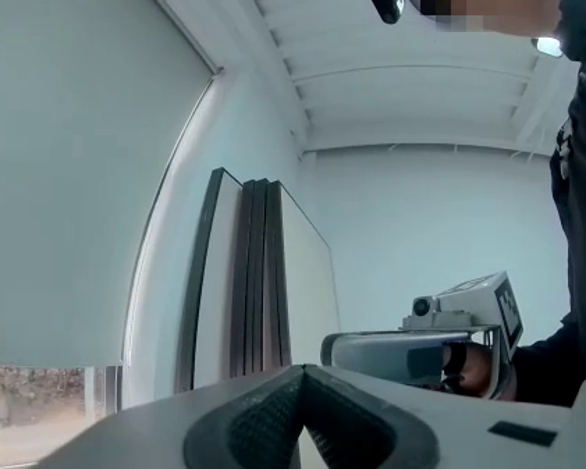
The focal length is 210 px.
Give the depth of the spot at column 329, row 137 relative to the camera.
Answer:
Somewhere near 186.8 cm.
Tell me how far it is between the spot at column 164, row 383 and the spot at column 169, row 202.
Answer:
Approximately 72.6 cm.
Which one is more distant from the lens: the spot at column 169, row 202 or the spot at column 248, row 173?
Answer:
The spot at column 248, row 173 is the farther one.
Which sits closer to the camera, the spot at column 173, row 142 or the spot at column 408, row 294, in this frame?
Answer:
That would be the spot at column 173, row 142.
